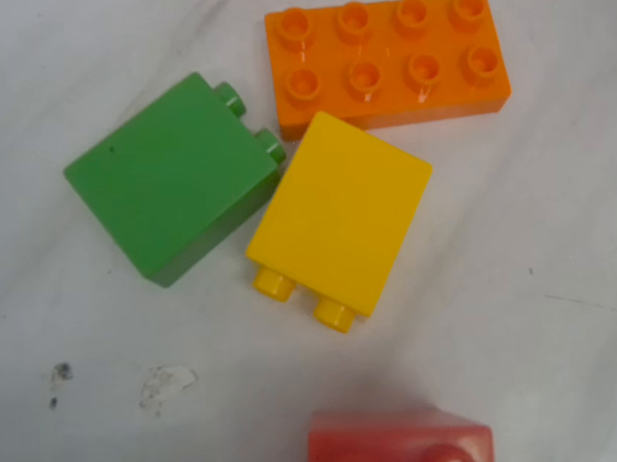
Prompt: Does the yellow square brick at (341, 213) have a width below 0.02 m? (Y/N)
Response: N

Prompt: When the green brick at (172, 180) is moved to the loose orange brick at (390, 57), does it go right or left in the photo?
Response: right

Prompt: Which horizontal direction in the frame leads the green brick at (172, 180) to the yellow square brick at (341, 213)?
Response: right

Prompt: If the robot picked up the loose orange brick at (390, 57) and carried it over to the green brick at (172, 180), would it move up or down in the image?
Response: down

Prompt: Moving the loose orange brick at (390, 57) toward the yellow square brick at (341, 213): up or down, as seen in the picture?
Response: down

